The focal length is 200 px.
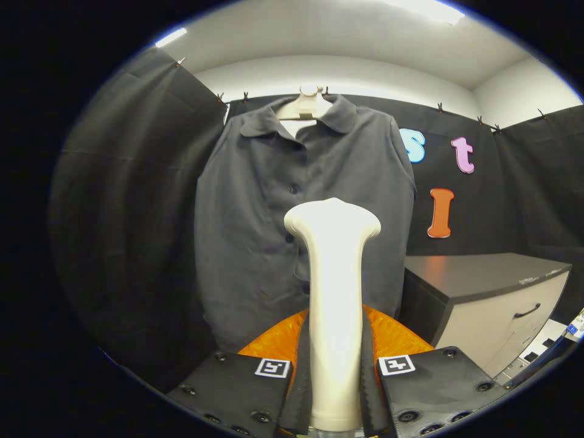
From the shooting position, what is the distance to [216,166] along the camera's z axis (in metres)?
0.406

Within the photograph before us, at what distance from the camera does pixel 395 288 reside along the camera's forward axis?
294 millimetres

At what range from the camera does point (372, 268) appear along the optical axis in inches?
12.13

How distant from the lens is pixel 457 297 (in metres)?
0.182

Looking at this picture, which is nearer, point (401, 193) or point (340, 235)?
point (340, 235)

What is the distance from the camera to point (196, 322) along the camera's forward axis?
87.0 centimetres

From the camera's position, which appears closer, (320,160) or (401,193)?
(401,193)

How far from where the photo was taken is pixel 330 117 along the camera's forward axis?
0.350 m

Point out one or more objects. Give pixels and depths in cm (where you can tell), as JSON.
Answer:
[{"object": "cream garment steamer", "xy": [334, 304], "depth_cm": 10.9}, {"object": "dark grey button-front shirt", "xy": [254, 219], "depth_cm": 37.6}, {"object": "low cabinet", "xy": [489, 304], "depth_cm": 17.1}, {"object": "pale hanger", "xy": [305, 108]}]

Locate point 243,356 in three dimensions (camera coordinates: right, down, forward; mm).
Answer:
(-27, 69, 67)

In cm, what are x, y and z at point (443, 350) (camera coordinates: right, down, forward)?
(6.1, 6.7, 4.8)

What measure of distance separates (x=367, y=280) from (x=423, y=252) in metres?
0.948

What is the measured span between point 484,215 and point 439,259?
0.986 m

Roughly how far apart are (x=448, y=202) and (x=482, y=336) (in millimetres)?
1065

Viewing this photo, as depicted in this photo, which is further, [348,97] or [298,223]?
[348,97]

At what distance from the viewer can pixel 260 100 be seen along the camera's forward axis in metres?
1.238

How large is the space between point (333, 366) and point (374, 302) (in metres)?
0.267

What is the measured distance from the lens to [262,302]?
34.3 centimetres
